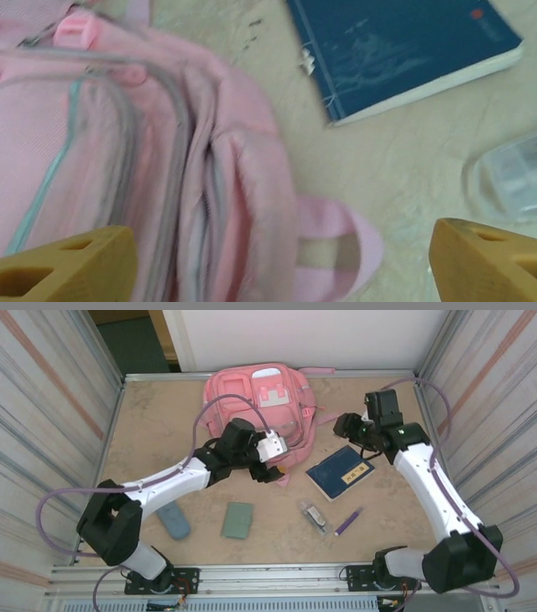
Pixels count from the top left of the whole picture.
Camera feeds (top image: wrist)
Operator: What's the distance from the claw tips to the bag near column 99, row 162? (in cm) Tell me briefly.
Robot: That's about 15.0cm.
